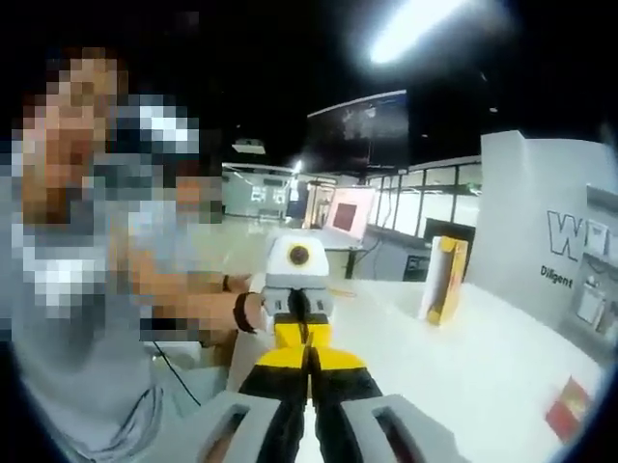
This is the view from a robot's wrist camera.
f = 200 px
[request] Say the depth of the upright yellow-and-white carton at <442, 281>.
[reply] Somewhere near 477 millimetres.
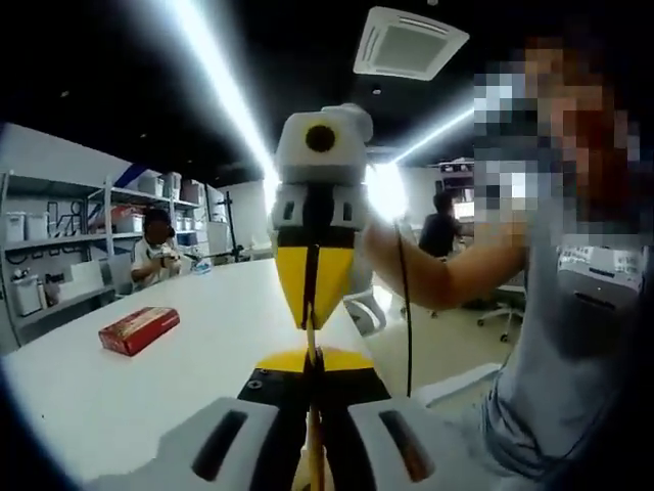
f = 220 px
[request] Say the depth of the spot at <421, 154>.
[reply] Somewhere near 4526 millimetres.
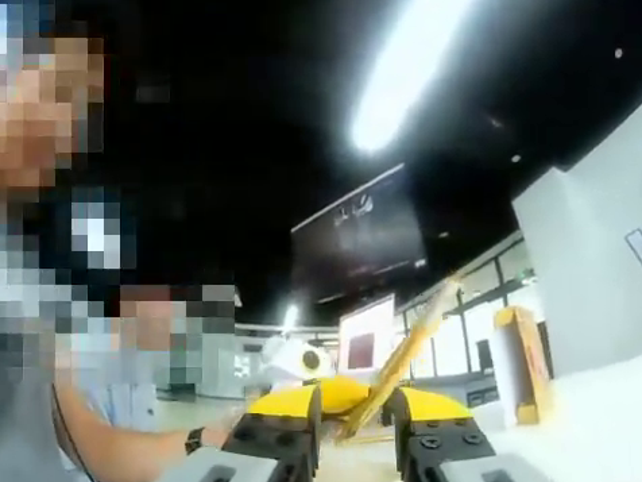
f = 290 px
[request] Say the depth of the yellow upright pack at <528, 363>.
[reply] Somewhere near 388 millimetres.
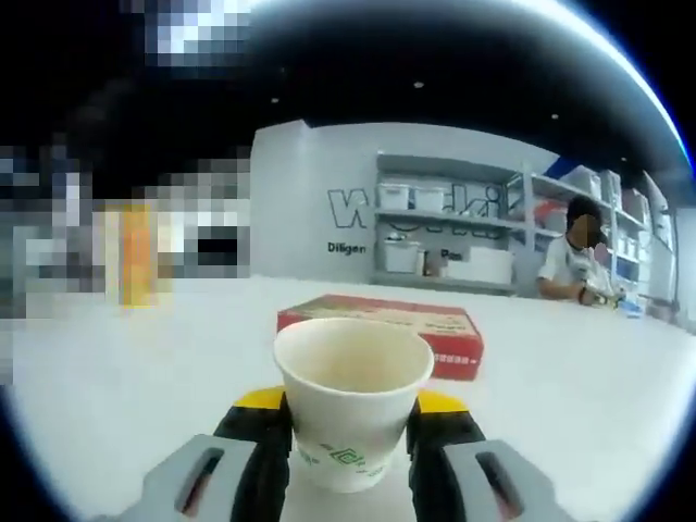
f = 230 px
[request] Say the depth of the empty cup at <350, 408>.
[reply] Somewhere near 62 millimetres.
